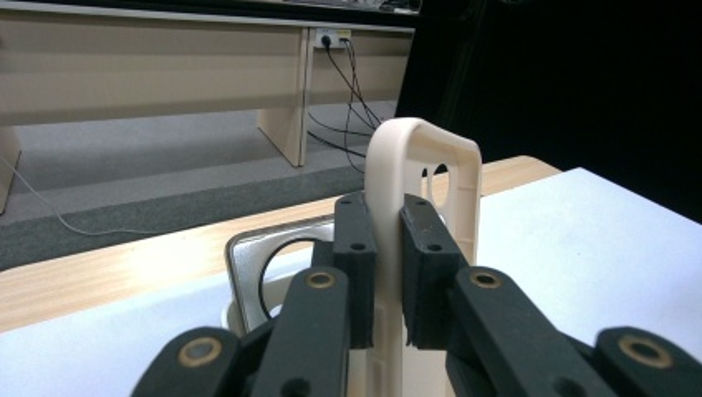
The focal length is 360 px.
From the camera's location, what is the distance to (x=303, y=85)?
161.5cm

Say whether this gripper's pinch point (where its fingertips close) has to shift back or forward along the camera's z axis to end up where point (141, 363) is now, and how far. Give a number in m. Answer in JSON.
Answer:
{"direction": "forward", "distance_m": 0.130}

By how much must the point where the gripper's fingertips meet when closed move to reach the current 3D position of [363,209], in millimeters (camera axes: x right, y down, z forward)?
(-6, -5, -15)

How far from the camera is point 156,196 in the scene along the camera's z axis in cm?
152.2

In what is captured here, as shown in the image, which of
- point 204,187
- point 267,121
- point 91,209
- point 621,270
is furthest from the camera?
point 267,121

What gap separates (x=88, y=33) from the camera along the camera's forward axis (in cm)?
116.9

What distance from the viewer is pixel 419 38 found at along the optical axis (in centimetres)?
136.6

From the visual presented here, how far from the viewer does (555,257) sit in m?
0.402

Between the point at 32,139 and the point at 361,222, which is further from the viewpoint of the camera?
the point at 32,139

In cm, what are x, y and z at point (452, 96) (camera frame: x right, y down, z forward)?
(40.7, -40.8, 143.0)

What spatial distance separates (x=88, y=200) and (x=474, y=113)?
1.584 m

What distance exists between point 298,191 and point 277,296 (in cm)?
150.1

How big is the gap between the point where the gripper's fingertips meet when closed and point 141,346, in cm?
23.3

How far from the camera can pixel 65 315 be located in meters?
0.266

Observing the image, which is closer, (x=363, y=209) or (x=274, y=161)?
(x=363, y=209)

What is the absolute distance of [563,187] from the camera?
54.9 cm

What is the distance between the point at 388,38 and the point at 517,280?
1.542 m

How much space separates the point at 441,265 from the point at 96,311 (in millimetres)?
298

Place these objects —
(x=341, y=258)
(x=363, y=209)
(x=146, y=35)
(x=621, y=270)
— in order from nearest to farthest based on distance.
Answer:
(x=341, y=258) < (x=363, y=209) < (x=621, y=270) < (x=146, y=35)

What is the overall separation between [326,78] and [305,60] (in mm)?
148

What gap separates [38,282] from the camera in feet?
1.016

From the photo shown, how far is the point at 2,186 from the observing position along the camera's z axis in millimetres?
1368

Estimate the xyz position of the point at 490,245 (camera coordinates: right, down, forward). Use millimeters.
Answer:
(158, 53, 404)

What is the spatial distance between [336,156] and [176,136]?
90.2cm

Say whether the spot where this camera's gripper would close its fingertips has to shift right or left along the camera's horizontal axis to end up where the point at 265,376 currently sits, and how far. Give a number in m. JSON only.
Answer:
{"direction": "left", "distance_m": 0.021}

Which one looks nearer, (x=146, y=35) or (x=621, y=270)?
(x=621, y=270)

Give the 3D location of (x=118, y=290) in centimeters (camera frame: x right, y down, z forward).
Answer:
(-20.3, 8.0, 31.2)
